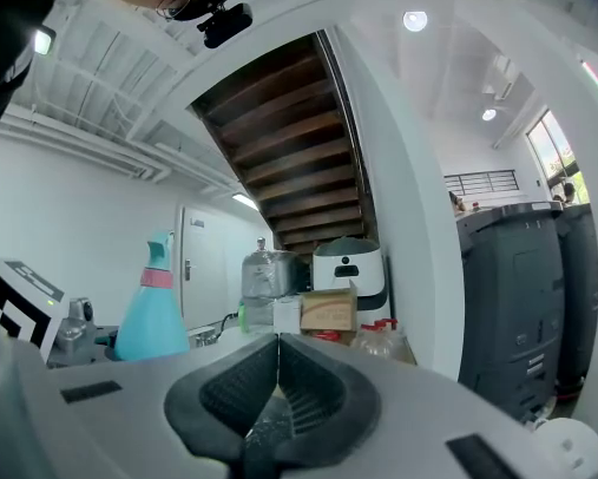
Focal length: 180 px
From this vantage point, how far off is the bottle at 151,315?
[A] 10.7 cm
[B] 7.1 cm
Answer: A
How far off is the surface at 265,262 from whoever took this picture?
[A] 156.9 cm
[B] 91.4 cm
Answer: A
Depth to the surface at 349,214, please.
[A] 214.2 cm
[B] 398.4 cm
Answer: A
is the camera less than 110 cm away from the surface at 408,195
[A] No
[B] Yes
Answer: B
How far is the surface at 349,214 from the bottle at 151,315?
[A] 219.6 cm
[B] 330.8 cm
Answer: A
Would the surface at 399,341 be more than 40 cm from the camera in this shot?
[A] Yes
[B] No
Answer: A
